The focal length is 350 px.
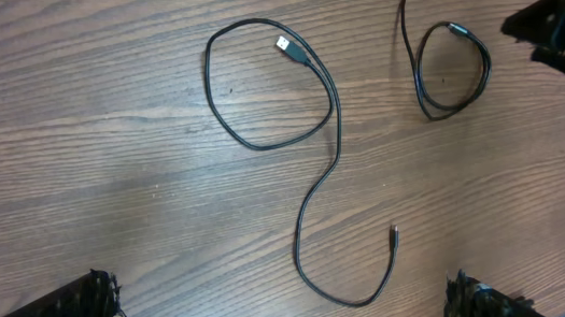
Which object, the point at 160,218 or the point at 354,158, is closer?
the point at 160,218

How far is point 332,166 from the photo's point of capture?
44.4cm

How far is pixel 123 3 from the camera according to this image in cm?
37.8

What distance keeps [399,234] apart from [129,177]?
351 millimetres

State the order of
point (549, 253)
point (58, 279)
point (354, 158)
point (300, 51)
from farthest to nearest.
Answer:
1. point (549, 253)
2. point (354, 158)
3. point (300, 51)
4. point (58, 279)

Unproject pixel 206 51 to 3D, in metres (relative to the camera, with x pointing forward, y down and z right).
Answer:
(0.399, -0.121, -0.086)

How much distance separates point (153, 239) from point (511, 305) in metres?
0.37

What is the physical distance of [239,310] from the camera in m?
0.41

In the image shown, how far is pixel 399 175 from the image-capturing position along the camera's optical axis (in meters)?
0.48

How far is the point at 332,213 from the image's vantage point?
17.58 inches

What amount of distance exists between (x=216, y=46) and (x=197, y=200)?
0.584 ft

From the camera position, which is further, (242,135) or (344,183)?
(344,183)

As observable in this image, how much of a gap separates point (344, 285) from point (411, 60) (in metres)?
0.32

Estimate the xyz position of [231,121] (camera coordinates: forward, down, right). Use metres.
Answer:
(0.411, -0.042, -0.059)

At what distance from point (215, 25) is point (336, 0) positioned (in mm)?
161

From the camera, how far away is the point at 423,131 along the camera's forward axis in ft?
1.61

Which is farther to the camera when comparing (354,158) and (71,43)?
(354,158)

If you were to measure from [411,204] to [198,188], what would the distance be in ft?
0.95

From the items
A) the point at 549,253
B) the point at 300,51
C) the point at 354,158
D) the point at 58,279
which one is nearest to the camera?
the point at 58,279

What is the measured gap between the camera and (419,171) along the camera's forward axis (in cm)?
48.7

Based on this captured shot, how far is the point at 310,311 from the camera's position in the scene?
43.5 cm

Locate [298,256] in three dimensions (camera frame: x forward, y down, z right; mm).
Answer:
(430, 122, 20)

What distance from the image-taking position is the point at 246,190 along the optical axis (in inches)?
16.31
